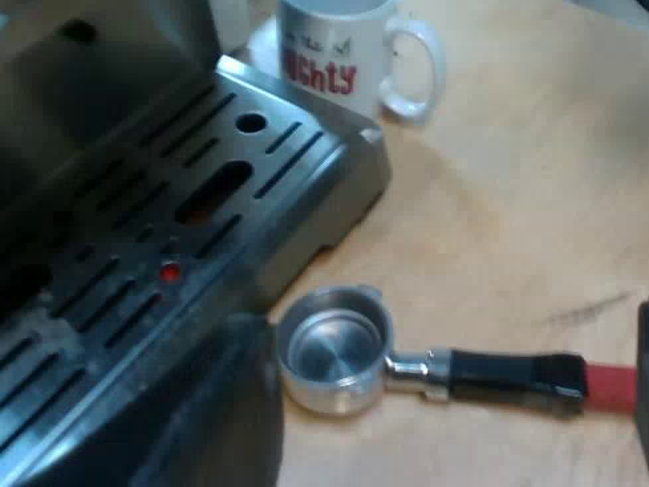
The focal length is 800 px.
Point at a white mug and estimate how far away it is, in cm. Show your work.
Location: (343, 29)
Endpoints: (278, 36), (434, 36)
Apparent span = 434 − 278 = 156 px
Actual span ≈ 10.4 cm
Depth = focal length × actual span / apparent span = 800 × 10.4 / 156 = 53.3 cm
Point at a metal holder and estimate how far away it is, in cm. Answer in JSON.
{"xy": [332, 348], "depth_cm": 42.2}
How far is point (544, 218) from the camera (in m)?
0.531
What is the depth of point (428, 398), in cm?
42.8
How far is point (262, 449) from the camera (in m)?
0.112
